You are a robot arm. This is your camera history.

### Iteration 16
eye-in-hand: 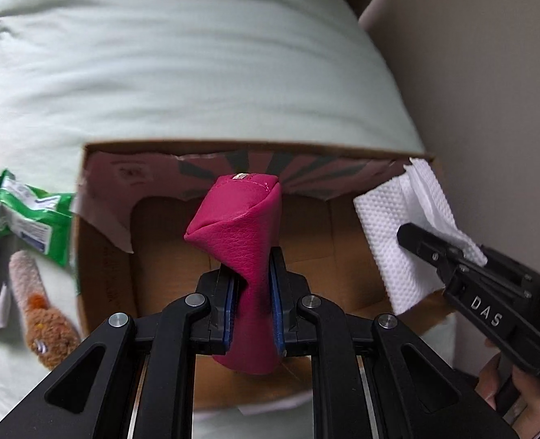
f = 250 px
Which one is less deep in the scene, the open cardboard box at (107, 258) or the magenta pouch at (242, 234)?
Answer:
the magenta pouch

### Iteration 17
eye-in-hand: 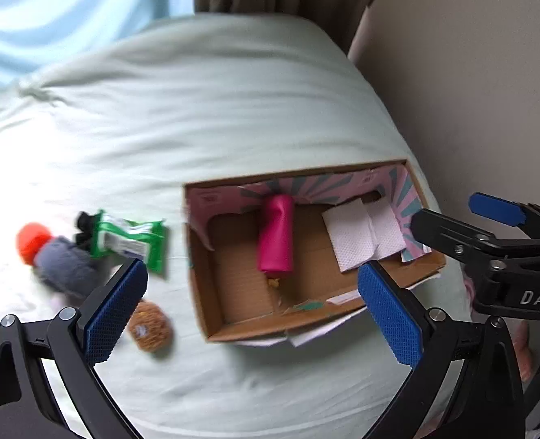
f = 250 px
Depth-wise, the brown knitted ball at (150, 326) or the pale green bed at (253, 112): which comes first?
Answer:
the brown knitted ball
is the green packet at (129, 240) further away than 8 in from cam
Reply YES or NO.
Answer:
YES
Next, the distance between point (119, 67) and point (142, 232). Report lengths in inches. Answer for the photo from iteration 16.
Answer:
8.3 in
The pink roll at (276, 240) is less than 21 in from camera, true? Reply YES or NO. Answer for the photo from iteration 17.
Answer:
YES
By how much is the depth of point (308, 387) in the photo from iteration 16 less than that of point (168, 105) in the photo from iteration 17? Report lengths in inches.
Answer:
6.7 in
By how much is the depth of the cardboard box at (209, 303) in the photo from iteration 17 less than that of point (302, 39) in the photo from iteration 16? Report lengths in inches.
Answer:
2.2 in
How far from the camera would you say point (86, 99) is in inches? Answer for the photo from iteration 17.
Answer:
15.2 in
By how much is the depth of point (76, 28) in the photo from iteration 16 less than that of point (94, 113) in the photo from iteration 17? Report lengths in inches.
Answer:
6.9 in
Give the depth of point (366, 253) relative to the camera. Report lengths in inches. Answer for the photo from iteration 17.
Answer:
14.1 in
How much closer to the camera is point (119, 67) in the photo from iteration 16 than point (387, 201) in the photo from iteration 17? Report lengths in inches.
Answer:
6.2 in
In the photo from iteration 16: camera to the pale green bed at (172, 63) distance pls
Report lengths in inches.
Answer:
9.8 in
